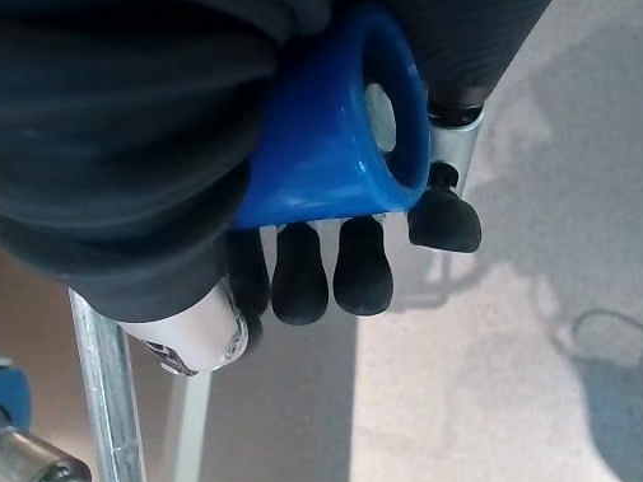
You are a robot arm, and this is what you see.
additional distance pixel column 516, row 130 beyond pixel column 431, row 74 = 42 cm
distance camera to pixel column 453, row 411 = 47 cm
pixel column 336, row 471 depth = 53 cm
